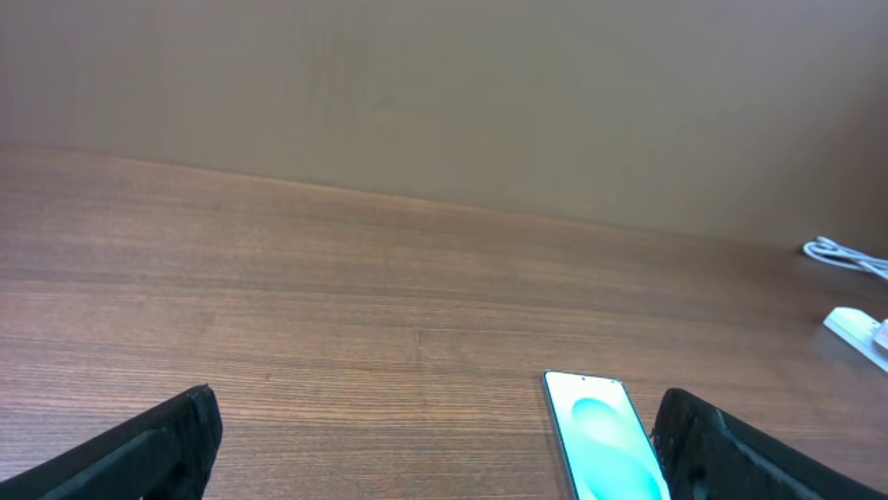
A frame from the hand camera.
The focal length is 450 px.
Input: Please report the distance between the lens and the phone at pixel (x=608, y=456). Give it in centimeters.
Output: about 30.5 centimetres
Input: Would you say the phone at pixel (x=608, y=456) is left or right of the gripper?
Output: right
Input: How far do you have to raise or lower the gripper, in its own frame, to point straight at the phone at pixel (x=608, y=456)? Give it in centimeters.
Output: down 18.8 centimetres
